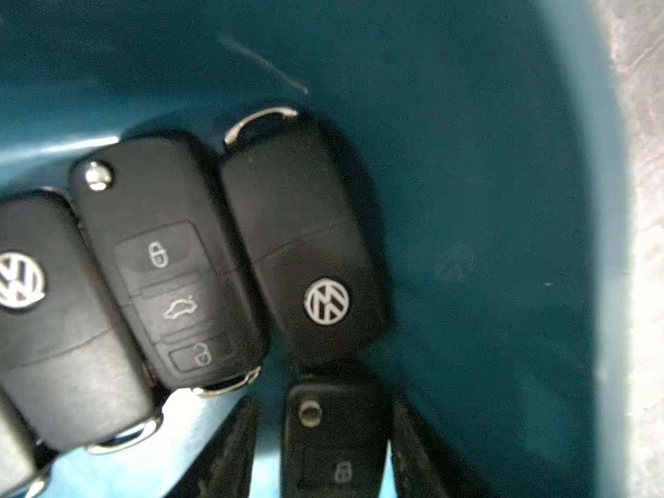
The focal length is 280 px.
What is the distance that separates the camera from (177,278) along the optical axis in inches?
2.71

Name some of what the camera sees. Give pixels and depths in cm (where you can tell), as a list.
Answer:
- storage box [482, 172]
- car key [337, 452]: 8.5 cm

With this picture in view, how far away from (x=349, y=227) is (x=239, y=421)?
59 mm

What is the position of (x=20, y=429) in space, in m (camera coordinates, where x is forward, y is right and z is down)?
(0.069, -0.079, 0.043)

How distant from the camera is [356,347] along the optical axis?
81mm

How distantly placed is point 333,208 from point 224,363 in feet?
0.160

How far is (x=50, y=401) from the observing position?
2.69 inches

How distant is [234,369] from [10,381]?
52 mm

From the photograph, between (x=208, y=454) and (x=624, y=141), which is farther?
(x=624, y=141)

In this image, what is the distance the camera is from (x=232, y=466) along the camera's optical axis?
0.068 meters

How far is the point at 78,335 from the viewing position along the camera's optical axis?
67 millimetres

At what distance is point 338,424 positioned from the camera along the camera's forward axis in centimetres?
8.4

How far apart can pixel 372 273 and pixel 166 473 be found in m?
0.096

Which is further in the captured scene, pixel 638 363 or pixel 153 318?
pixel 638 363

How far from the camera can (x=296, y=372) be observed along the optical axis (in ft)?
0.287

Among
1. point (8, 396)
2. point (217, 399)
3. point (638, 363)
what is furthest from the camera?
point (638, 363)

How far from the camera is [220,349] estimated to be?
74 millimetres

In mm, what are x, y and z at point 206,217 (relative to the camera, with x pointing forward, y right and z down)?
(68, -31, -7)
